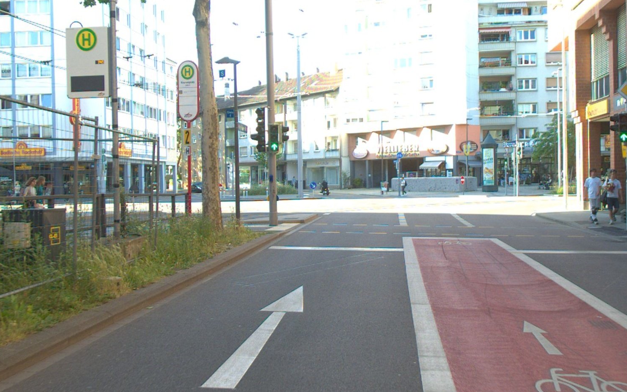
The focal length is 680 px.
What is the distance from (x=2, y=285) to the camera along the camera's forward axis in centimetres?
738

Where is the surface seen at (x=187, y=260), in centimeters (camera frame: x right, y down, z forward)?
(-207, 101, 1131)

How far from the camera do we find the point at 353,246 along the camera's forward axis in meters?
15.3

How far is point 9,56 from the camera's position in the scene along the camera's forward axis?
64.8m

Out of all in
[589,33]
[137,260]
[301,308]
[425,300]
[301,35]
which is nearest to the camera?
[301,308]

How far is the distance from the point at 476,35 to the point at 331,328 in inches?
3001

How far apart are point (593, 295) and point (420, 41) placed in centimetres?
7120

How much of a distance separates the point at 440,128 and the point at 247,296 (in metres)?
71.2

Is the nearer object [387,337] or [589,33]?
[387,337]

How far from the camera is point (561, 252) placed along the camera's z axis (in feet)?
45.9

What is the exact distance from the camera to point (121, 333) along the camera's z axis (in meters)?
6.89

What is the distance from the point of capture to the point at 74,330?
255 inches

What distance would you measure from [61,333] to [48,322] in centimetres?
47

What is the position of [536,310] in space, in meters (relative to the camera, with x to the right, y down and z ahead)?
(2.63, 1.29, 7.98)

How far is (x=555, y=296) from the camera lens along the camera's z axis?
29.4ft

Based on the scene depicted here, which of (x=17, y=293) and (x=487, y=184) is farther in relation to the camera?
(x=487, y=184)

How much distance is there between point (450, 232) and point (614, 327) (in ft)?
39.7

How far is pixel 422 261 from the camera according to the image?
1265cm

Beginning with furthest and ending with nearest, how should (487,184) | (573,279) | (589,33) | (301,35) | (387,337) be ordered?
1. (487,184)
2. (301,35)
3. (589,33)
4. (573,279)
5. (387,337)

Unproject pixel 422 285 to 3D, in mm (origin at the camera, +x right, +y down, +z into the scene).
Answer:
(1589, 1241, 9849)

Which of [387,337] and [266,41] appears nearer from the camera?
[387,337]

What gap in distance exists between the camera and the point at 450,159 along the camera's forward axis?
76.9 meters

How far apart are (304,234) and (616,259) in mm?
8076
